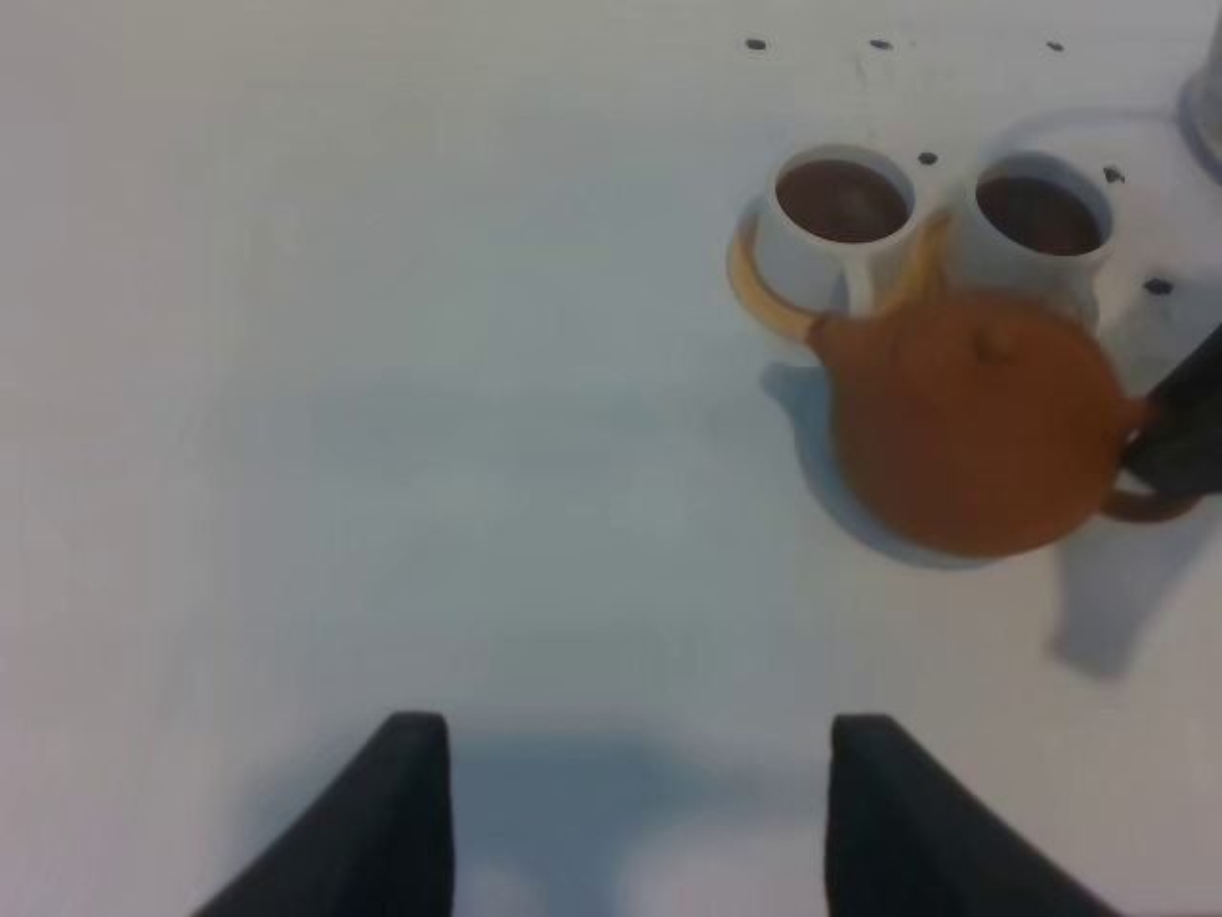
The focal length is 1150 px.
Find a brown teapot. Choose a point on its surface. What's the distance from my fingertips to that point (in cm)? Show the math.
Where the fingertips would meet: pixel (653, 748), depth: about 12.4 cm
Brown teapot: pixel (982, 415), depth: about 32.1 cm
Forward = object depth - fingertip depth = 32.1 - 12.4 = 19.7 cm
Right of the fingertips: about 9.6 cm
Down from the fingertips: about -4.4 cm
Straight-line distance = sqrt(forward^2 + right^2 + down^2) = sqrt(19.7^2 + 9.6^2 + (-4.4)^2) = 22.4 cm
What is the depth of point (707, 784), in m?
0.32
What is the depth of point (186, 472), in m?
0.36
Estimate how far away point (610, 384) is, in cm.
39.8
